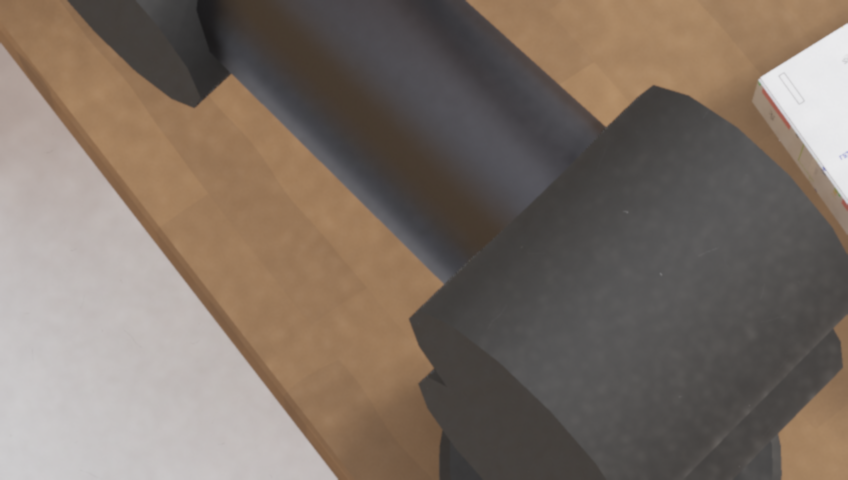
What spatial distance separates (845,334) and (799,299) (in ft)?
0.901

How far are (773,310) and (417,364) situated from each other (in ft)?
0.970

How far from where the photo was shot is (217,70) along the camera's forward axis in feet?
4.060

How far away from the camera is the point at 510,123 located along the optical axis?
1.121 meters

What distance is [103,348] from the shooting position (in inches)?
79.69

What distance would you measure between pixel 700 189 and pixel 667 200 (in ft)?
0.037

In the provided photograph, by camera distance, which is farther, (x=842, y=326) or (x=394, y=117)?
(x=842, y=326)

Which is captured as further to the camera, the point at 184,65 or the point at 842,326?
the point at 842,326

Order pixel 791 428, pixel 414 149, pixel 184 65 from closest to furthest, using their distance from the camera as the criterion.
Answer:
1. pixel 414 149
2. pixel 184 65
3. pixel 791 428

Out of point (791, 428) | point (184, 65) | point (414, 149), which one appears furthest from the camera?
point (791, 428)

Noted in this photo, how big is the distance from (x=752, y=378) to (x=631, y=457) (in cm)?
5.1

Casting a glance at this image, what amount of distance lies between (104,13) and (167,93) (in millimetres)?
42

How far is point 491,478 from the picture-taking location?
1206mm

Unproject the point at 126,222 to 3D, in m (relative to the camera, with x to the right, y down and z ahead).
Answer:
(-0.183, -0.011, 2.048)

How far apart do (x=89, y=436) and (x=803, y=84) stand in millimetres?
765

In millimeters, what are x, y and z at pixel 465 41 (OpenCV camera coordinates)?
(14, -69, 1153)

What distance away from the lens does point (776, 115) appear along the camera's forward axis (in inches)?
53.65

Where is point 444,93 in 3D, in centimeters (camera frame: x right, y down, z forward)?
(0.7, -5.0, 113.6)

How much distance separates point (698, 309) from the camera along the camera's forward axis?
106.7 cm

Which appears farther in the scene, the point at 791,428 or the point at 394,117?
the point at 791,428

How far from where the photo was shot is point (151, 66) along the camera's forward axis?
4.158ft

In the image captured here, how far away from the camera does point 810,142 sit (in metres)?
1.349

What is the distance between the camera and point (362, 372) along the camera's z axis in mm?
1348
